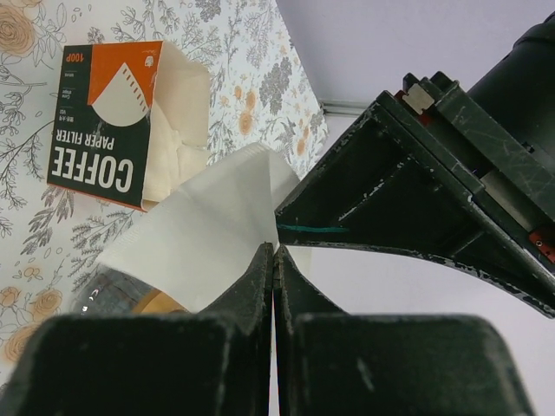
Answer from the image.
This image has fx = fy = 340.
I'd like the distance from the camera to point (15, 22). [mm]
That's 278 mm.
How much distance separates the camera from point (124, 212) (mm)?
That's 408 mm.
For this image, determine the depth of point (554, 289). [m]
Around 0.119 m.
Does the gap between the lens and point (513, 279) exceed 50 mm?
Yes
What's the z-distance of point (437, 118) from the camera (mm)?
Close to 127 mm.
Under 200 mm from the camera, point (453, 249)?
Yes
